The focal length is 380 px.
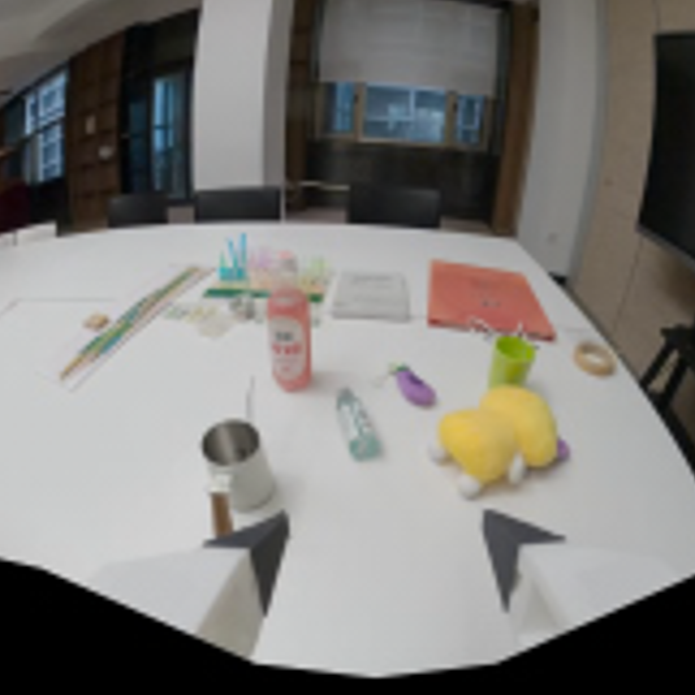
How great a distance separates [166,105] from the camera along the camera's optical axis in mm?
4265

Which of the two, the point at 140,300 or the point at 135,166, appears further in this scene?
the point at 135,166

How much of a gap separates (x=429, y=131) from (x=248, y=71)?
2.920 m

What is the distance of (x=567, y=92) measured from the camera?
1988mm

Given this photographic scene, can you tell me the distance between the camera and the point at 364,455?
19.52 inches

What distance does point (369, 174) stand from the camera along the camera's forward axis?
4787 mm

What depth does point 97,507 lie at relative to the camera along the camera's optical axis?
15.21 inches

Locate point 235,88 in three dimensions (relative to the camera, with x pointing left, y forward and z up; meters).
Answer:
(0.912, 2.310, 1.986)

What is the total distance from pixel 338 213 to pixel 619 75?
3.534 m

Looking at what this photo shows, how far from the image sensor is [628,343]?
6.293ft

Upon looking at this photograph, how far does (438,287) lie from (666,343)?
1.087m

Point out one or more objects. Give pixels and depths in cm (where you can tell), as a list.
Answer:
- clear box (369, 295)
- tape roll (593, 360): 69.3 cm
- white table (88, 438): 48.7 cm
- small clear bottle (356, 425)
- yellow plush toy (494, 438): 41.8 cm
- red folder (485, 300): 88.5 cm

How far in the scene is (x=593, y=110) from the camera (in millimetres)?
2003

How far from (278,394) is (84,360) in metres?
0.453

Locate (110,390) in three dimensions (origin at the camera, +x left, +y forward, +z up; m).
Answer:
(0.435, 0.586, -0.080)

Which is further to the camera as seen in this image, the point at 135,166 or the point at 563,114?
the point at 135,166

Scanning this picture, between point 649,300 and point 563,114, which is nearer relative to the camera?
point 649,300

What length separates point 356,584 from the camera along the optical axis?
342 mm
